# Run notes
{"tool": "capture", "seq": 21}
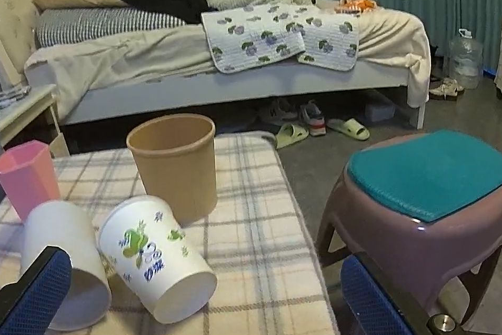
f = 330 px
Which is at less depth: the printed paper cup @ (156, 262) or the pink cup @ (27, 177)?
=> the printed paper cup
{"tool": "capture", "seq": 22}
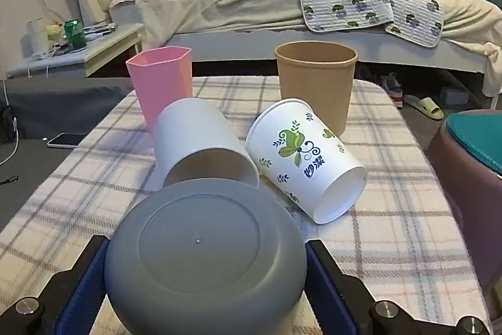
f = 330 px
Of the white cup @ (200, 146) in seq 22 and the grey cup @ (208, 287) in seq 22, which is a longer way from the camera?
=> the white cup
